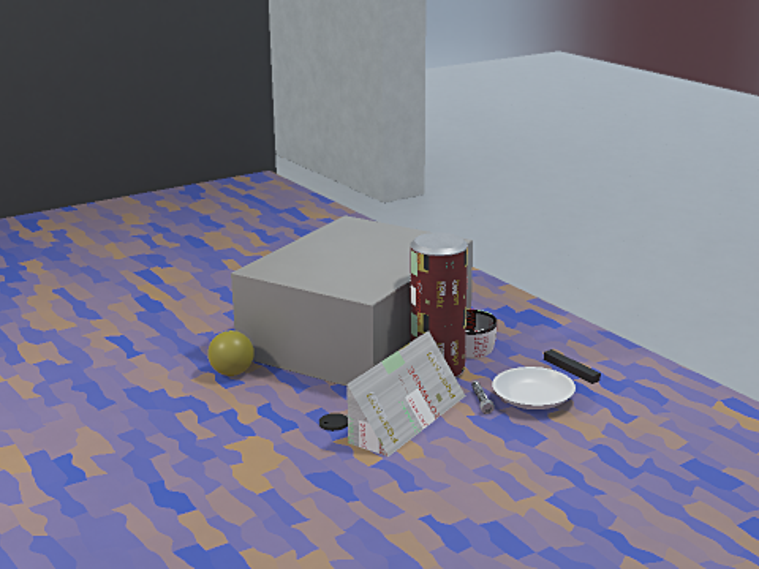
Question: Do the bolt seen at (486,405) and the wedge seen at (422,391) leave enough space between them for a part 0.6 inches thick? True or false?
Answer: false

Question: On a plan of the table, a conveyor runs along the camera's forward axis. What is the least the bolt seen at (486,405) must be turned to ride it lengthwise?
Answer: ~9 degrees

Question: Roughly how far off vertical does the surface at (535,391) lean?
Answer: ~89 degrees

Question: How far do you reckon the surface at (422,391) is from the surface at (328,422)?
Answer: ~3.5 inches

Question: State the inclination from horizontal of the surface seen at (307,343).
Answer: ~90 degrees

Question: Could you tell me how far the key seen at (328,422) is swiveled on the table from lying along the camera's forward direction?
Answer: ~38 degrees

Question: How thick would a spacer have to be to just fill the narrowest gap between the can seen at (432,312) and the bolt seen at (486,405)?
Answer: ~1.0 inches

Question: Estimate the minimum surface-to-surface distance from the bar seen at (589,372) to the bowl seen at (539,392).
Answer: ~1.1 inches

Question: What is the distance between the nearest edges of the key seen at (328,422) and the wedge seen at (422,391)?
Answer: ~0.6 inches

